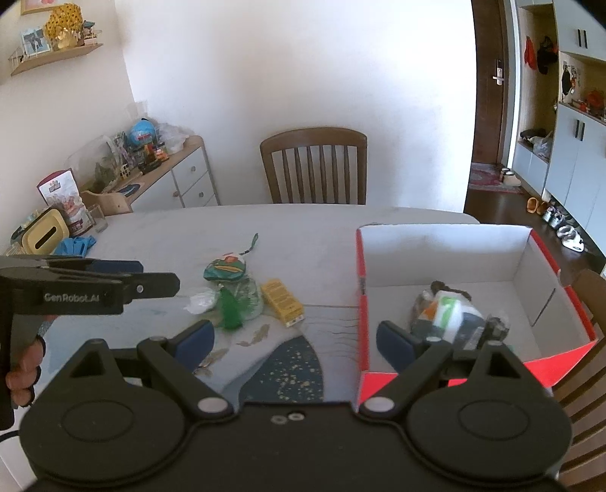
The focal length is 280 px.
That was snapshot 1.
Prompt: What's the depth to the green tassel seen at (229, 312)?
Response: Approx. 16 inches

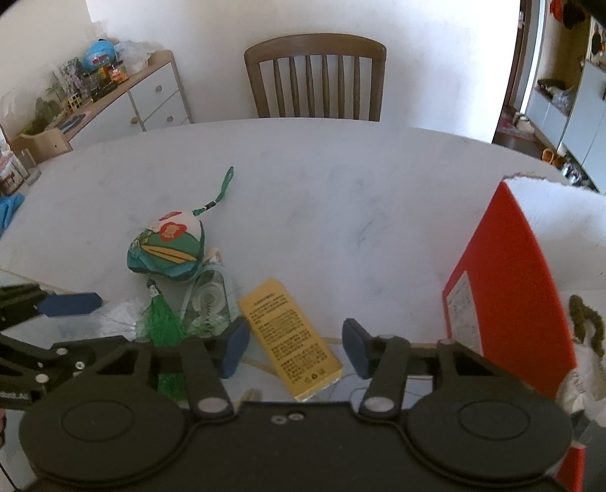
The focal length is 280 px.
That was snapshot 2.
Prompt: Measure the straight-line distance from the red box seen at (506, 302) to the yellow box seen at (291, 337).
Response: Approx. 5 inches

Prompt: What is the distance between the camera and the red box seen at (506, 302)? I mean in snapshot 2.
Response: Approx. 4 inches

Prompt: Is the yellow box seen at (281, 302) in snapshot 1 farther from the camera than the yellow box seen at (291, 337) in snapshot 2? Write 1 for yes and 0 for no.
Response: 1

